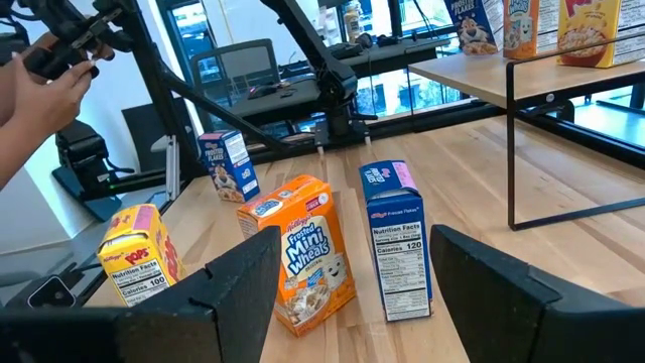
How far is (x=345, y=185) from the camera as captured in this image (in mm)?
567

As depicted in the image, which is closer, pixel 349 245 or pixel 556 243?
pixel 556 243

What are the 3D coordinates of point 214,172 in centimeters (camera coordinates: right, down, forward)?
(-20.9, -1.7, 59.2)

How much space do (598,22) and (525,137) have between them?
28.8 cm

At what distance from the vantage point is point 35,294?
1.162 feet

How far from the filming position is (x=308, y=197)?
0.890ft

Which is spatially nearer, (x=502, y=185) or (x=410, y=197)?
(x=410, y=197)

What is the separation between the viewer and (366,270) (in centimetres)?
35.8

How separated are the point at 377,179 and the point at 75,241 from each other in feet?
10.570

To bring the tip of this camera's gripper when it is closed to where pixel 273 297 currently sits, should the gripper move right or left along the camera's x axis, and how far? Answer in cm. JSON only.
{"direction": "left", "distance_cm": 2.7}

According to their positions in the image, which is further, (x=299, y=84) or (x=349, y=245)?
(x=299, y=84)

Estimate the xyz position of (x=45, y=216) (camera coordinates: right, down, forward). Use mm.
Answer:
(-2281, 271, 2602)

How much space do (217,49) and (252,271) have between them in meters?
1.856

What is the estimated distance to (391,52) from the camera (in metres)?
1.108

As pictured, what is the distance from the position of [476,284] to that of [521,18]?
0.503 meters

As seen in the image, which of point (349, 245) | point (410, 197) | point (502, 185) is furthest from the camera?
point (502, 185)

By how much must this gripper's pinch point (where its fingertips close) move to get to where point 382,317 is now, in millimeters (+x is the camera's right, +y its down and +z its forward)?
(37, 103, 187)

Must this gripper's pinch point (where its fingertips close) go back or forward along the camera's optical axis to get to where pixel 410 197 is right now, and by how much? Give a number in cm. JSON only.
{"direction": "forward", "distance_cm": 12.6}

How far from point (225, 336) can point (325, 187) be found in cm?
22.0

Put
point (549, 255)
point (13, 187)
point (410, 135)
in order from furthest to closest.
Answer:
point (13, 187) > point (410, 135) > point (549, 255)

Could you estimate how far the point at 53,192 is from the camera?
103.35 inches

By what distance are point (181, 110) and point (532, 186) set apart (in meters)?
0.693

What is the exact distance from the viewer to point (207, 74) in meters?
1.724

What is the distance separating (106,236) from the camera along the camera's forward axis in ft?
0.879

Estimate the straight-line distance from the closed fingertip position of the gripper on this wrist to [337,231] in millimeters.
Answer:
186

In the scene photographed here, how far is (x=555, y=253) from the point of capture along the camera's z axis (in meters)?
0.322

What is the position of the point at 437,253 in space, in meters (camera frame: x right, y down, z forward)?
(0.033, 0.021, 0.099)
